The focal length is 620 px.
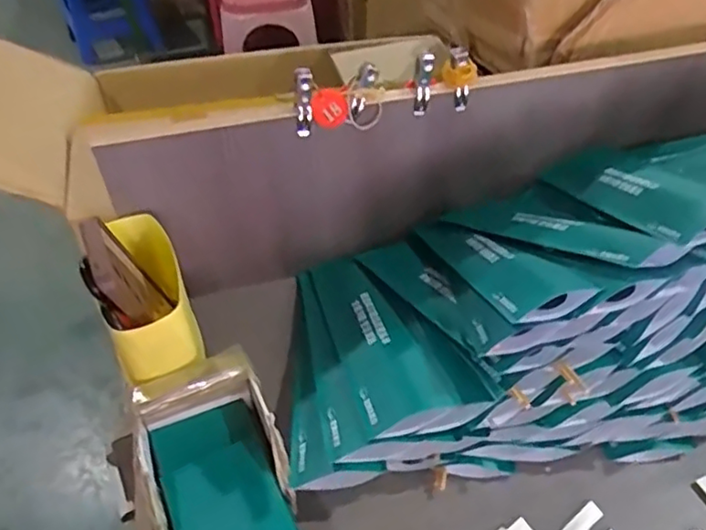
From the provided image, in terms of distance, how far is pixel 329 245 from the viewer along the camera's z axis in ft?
2.269

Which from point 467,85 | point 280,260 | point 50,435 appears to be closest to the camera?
point 467,85

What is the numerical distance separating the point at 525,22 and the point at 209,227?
1.328 ft

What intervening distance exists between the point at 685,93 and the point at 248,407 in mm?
549

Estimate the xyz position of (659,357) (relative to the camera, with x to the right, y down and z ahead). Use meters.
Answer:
(0.238, 0.072, 0.471)

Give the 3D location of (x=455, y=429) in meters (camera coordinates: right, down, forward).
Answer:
(0.080, 0.128, 0.478)

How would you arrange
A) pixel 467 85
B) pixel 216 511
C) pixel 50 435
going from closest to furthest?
pixel 216 511, pixel 467 85, pixel 50 435

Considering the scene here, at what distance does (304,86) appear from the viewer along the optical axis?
1.846 feet

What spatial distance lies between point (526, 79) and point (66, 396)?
1.205 meters

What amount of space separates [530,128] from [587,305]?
26.7cm

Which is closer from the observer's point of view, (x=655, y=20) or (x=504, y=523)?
(x=504, y=523)

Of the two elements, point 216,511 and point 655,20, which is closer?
point 216,511

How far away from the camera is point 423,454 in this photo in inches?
19.11

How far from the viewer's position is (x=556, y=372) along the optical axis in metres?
0.475

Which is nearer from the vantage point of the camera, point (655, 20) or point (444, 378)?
point (444, 378)

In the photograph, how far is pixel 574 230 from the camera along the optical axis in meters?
0.544

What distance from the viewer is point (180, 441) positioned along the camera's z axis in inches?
20.66

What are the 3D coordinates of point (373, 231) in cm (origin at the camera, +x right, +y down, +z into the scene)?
(2.3, -3.7, 69.2)

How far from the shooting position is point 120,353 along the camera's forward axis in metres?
0.505

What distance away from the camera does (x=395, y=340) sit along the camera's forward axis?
1.810ft

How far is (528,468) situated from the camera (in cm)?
51.2

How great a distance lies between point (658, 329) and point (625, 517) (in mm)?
151

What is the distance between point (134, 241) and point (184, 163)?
0.100 m
